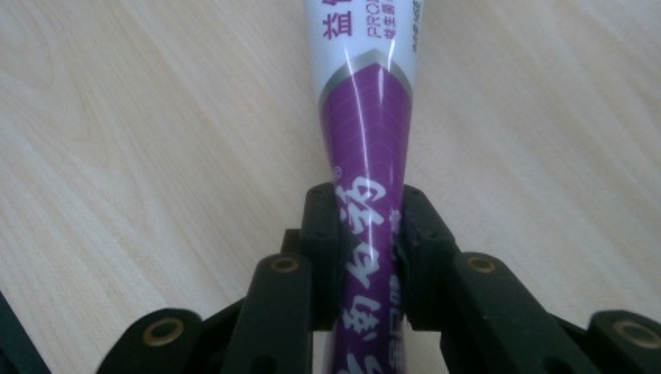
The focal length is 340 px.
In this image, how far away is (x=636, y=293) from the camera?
0.128 metres

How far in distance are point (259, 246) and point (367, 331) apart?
0.070 m

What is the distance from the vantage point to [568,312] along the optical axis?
5.06 inches

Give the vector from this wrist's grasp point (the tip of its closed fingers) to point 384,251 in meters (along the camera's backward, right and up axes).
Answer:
(0.029, 0.004, -0.009)

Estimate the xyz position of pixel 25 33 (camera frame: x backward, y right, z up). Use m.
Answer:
(-0.152, -0.137, 0.069)

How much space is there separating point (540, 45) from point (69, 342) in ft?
0.745

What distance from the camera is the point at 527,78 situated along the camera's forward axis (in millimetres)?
137

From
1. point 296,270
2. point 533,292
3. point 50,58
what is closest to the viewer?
point 296,270

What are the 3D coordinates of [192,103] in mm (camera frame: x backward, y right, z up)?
(-144, -58, 35)

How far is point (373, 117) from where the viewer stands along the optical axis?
0.284 ft

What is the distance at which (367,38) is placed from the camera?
8.7cm

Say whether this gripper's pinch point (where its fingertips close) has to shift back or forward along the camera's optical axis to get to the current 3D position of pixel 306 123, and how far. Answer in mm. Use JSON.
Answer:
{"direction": "forward", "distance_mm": 28}

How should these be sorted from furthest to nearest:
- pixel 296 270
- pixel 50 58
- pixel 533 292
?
1. pixel 50 58
2. pixel 533 292
3. pixel 296 270

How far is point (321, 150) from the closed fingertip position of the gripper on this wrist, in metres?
0.036

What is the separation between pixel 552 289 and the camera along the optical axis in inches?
5.11

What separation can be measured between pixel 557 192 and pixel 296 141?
106 millimetres

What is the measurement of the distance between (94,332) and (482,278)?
150mm

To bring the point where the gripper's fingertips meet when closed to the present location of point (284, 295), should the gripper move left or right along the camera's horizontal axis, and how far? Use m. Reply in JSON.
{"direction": "left", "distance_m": 0.017}

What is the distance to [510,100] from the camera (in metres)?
0.137

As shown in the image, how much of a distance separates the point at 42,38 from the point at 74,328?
0.128 m

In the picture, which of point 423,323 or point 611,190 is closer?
point 423,323

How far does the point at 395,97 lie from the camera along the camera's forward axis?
8.8 centimetres

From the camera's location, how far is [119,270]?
0.454ft

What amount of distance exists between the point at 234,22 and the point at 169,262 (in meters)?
0.106

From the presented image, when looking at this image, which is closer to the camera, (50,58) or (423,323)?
(423,323)

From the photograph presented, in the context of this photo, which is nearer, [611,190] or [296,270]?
[296,270]

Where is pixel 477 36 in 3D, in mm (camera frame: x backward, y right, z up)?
(-140, 62, 62)
